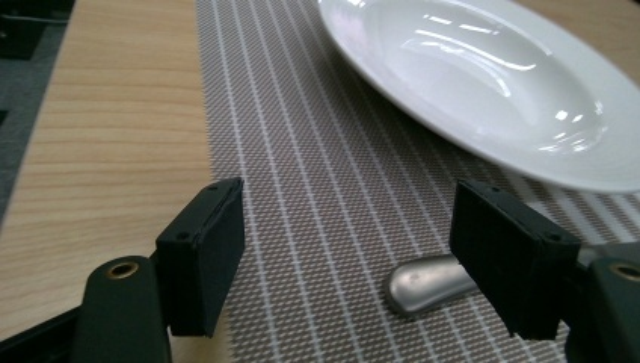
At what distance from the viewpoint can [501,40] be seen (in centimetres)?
24.6

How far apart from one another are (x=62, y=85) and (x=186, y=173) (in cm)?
7.3

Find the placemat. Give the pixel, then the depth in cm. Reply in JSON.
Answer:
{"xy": [317, 174], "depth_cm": 14.7}

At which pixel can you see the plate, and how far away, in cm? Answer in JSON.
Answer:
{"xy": [483, 83], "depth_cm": 22.7}

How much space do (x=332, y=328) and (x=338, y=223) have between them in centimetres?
4.1

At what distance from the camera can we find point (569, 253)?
6.4 centimetres

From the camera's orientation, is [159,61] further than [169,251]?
Yes

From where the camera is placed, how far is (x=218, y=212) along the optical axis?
0.252 ft

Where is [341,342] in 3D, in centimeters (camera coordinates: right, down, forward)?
(0.7, 5.2, 10.6)

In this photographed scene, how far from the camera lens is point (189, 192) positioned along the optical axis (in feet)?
0.414

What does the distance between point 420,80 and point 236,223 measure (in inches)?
6.64

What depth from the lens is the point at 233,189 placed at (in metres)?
0.088

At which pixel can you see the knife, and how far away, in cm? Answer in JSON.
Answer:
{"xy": [427, 285], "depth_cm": 11.8}

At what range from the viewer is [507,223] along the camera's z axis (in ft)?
0.243

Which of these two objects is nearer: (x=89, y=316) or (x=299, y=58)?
(x=89, y=316)

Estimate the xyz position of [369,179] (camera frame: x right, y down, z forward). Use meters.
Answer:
(0.023, -0.001, 0.153)

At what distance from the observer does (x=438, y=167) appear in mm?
170

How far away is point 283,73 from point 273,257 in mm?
113

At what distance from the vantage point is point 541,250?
0.065 metres

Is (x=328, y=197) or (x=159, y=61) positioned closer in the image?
(x=328, y=197)
